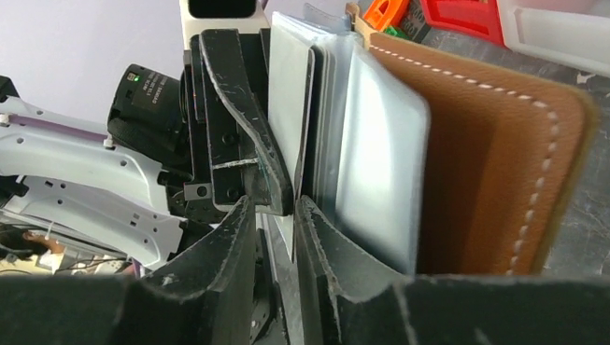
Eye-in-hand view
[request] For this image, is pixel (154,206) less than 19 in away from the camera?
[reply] Yes
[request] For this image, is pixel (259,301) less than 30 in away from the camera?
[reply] Yes
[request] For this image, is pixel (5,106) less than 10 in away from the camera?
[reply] No
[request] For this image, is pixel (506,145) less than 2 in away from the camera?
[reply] No
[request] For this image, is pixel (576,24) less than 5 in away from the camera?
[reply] No
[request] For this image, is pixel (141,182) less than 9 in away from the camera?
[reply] No
